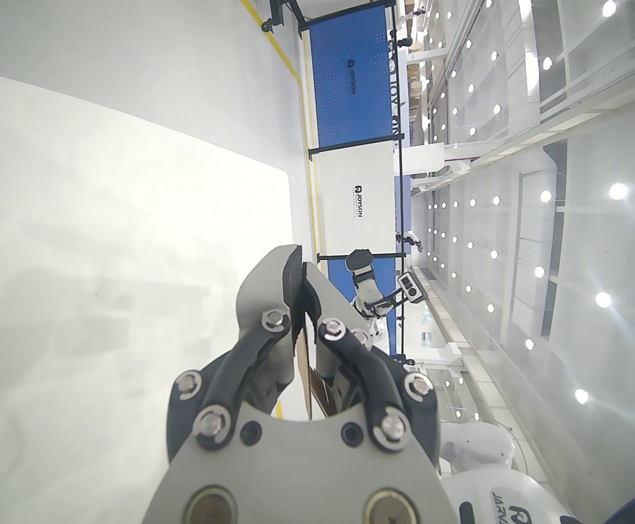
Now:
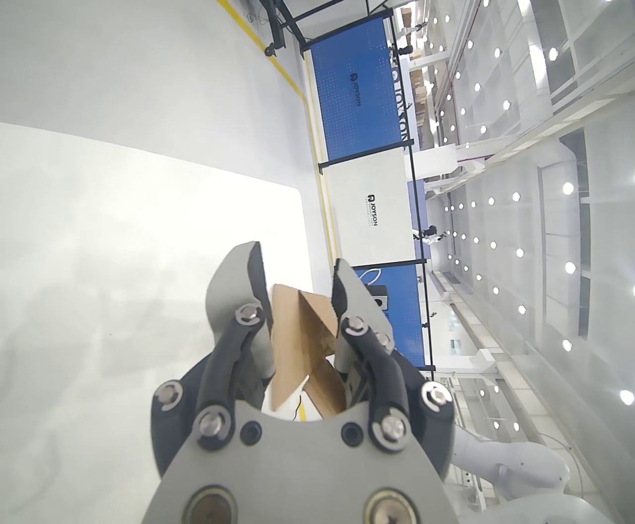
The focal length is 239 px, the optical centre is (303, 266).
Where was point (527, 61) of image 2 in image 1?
[521, 67]
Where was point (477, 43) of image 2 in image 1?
[476, 43]
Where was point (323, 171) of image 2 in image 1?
[312, 158]
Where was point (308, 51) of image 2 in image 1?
[307, 32]
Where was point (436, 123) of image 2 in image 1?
[428, 120]
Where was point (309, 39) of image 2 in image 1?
[308, 19]
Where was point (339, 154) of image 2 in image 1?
[329, 141]
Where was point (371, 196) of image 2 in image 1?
[358, 187]
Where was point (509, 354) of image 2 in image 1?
[475, 349]
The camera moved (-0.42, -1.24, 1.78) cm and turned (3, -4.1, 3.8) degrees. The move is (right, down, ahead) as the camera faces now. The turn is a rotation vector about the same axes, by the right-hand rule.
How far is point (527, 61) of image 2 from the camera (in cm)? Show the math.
In image 1: (521, 67)
Lens distortion: too large to triangulate
Estimated depth ≈ 343.3 cm
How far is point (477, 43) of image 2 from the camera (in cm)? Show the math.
In image 1: (476, 43)
Lens distortion: too large to triangulate
Estimated depth ≈ 433.6 cm
